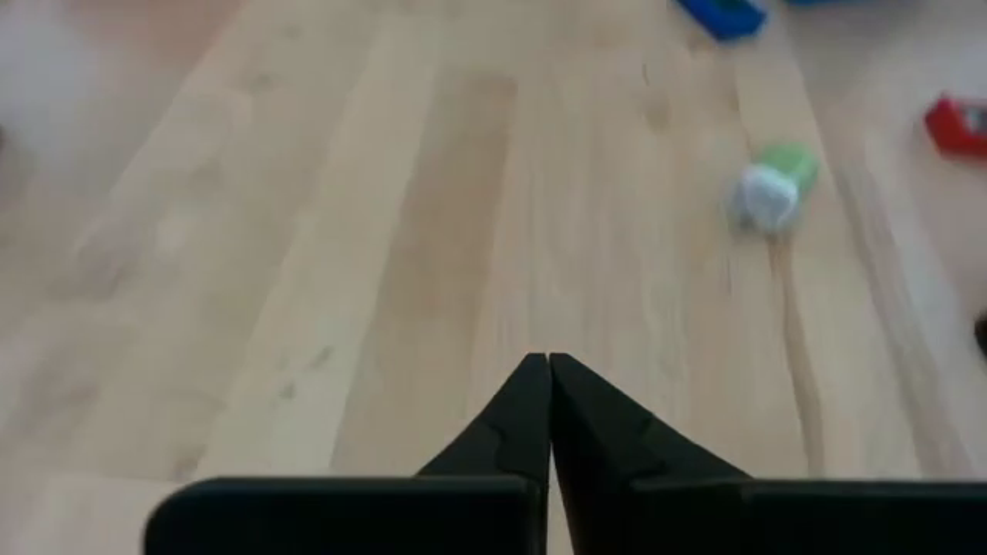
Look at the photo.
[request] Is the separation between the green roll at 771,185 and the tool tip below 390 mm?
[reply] Yes
